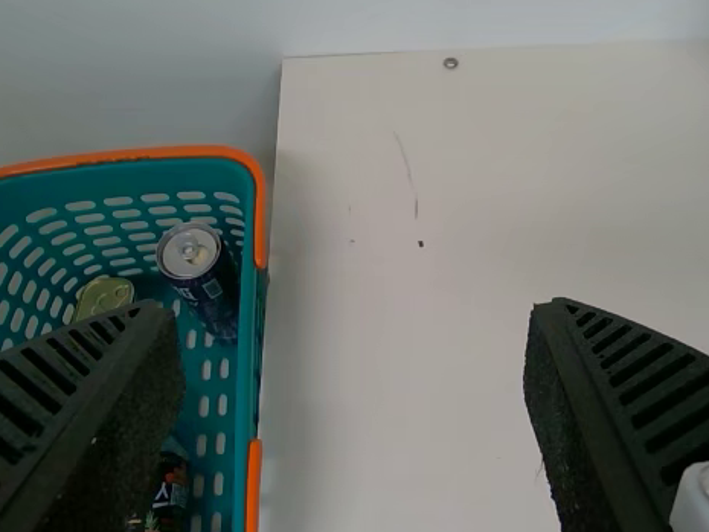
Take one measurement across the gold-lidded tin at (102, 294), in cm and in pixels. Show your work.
Actual size ≈ 5.7 cm
Edge pixels: (76, 303), (132, 286)
Apparent size = √((132 - 76)² + (303 - 286)²) = 59 px
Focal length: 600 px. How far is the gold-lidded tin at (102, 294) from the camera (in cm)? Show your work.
Distance from the camera = focal length · actual size / apparent size = 600 · 5.7 / 59 = 58.0 cm
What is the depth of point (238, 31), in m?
0.57
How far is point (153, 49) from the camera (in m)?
0.58
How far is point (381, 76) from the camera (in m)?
0.58
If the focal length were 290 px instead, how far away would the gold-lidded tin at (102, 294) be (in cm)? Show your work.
Distance from the camera = focal length · actual size / apparent size = 290 · 5.7 / 59 = 28.0 cm
